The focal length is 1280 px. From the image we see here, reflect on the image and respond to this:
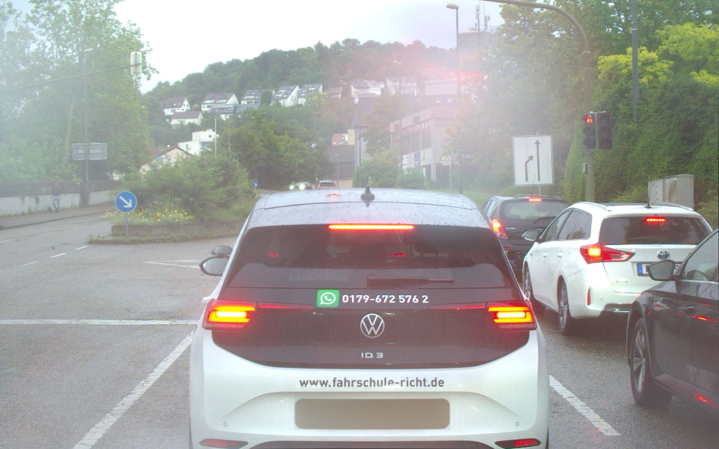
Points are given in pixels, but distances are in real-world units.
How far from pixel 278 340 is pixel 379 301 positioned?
506 millimetres

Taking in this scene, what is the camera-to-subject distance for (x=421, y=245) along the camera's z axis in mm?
5898

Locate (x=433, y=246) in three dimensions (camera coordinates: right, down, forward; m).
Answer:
(0.35, 0.12, 5.90)

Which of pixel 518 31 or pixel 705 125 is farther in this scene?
pixel 518 31

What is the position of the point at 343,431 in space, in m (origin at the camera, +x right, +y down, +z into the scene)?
(-0.06, 0.93, 5.67)

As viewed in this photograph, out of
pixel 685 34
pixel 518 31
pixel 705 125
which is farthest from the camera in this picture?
pixel 518 31

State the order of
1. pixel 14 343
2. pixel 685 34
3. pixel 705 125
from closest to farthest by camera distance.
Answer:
1. pixel 14 343
2. pixel 705 125
3. pixel 685 34

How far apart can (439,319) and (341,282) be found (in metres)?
0.47

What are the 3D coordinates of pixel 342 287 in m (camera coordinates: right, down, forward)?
(-0.06, 0.30, 5.78)

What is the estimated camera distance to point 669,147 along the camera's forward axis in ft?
98.3

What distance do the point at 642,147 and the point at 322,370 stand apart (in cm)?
2692

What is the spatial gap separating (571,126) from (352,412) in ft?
127

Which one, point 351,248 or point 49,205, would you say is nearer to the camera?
point 351,248

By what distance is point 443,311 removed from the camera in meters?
5.92

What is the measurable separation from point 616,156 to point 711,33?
17.6 metres

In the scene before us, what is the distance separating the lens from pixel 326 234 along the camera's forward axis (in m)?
5.89

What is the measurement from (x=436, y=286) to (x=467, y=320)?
22 centimetres

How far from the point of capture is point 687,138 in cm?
2895

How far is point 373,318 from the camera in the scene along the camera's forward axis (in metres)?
5.84

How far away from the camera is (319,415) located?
562cm

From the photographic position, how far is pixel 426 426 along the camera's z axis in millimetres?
5716

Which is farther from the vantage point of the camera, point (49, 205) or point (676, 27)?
point (49, 205)

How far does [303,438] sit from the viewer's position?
5724 millimetres
